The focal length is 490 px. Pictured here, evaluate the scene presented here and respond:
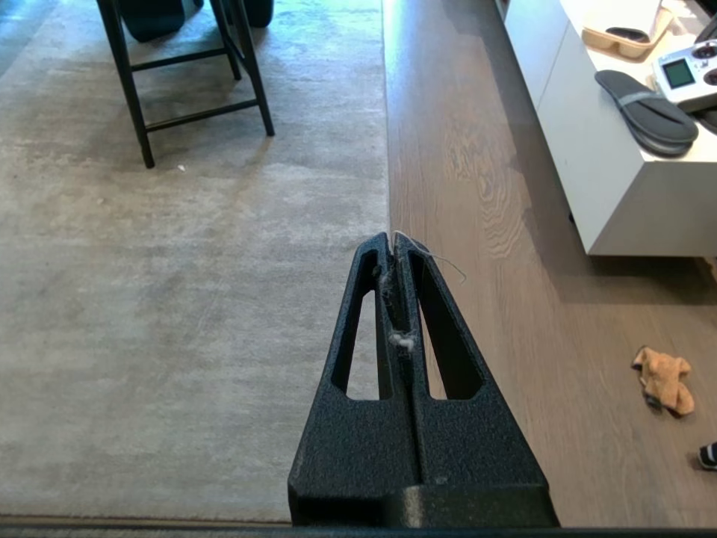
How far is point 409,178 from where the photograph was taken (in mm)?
1516

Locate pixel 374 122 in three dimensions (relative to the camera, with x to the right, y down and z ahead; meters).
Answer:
(0.053, -0.504, 1.684)

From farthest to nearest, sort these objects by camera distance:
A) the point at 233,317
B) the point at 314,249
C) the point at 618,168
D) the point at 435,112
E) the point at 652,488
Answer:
the point at 435,112 > the point at 314,249 > the point at 233,317 > the point at 618,168 > the point at 652,488

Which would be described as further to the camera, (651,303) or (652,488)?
(651,303)

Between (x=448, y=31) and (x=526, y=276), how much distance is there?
1.336 meters

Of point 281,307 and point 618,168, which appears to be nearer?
point 618,168

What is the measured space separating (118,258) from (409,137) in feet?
3.230

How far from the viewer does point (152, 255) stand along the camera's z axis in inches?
51.29

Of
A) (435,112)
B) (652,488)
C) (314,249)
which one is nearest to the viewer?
(652,488)

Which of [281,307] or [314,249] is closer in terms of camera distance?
[281,307]

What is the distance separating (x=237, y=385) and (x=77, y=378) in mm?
369

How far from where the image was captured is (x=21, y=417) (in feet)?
3.362

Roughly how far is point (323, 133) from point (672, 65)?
0.988 metres

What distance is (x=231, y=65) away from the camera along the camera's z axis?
5.948 ft

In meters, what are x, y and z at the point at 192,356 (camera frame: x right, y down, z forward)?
(-0.392, 0.206, 1.124)

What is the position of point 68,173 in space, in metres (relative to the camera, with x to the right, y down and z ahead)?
(-0.916, -0.299, 1.499)

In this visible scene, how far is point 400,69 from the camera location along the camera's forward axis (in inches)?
75.14

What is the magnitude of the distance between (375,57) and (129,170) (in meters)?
1.049

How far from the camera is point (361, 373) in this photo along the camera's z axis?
3.518ft

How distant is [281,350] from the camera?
1.137 meters

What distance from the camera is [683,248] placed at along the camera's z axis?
1171mm

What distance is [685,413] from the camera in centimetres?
103.7

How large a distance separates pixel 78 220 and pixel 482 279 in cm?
115.4
